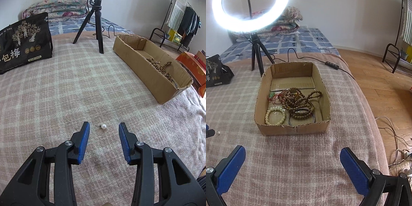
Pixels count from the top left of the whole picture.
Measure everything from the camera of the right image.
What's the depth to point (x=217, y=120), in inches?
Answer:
11.2
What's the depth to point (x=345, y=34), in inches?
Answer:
58.3
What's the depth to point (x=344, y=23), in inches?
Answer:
53.2
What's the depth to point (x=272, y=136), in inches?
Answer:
10.5
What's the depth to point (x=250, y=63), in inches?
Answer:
20.9
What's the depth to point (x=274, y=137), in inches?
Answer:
10.5
